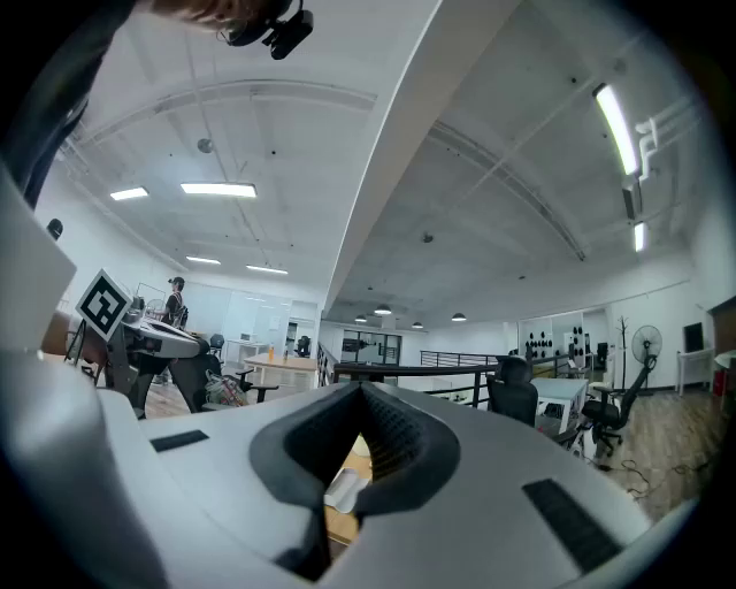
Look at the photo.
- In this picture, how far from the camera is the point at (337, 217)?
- Around 338.1 cm
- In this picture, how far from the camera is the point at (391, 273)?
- Around 535.7 cm
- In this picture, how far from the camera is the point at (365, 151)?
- Around 195.3 cm
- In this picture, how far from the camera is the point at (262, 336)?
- Around 470.2 cm
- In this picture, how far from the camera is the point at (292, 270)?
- Around 549.5 cm
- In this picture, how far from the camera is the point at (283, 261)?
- Around 535.5 cm
